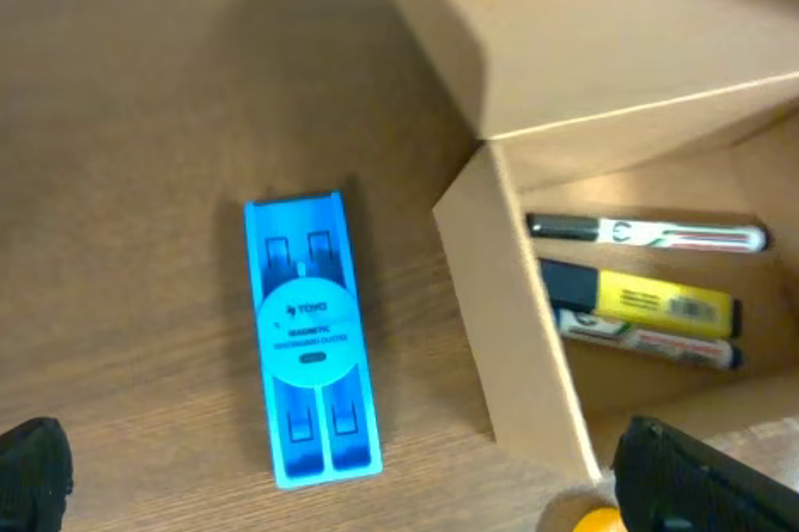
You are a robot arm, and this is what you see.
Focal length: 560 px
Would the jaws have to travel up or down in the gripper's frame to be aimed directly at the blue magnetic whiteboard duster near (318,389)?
Down
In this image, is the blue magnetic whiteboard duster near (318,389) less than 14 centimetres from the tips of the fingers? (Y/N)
N
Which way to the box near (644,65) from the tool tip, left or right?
Right
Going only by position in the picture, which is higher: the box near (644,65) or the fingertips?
The box near (644,65)
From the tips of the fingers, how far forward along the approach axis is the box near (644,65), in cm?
17.7 centimetres
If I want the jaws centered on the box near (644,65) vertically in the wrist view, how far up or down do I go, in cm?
Up: 3.9 centimetres
